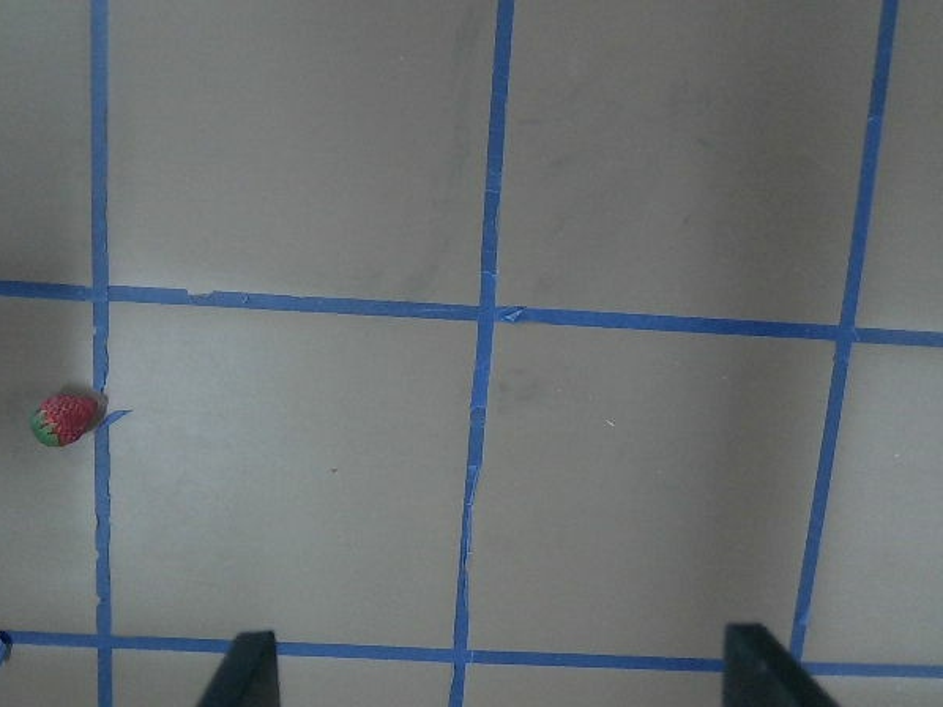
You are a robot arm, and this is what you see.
**Question:** Is the target, the strawberry at [65, 417], left or right of where the fingers are? Reply in plain English.
**Answer:** The strawberry at [65, 417]? left.

**Question:** What is the forward (approach-axis) distance from the jaw tips to the strawberry at [65, 417], in metres? Reply in plain English.
**Answer:** Approximately 0.287 meters.

**Question:** vertical gripper-frame offset to the strawberry at [65, 417], in metres? Reply in plain English.
**Answer:** Move 0.006 meters up.

